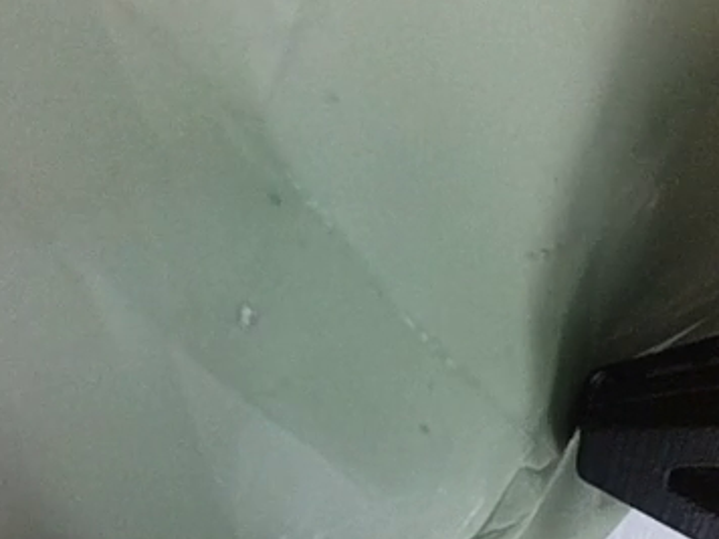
The spot at (x=675, y=251) or the spot at (x=639, y=85): which one is farther away from the camera? -> spot at (x=675, y=251)
Tell me the distance from the camera to the spot at (x=346, y=138). Report lengths in centimetres. Number only. -> 6.5
Need depth of the spot at (x=328, y=515) from the camera. Report lengths in centimetres. Number only. -> 7.5
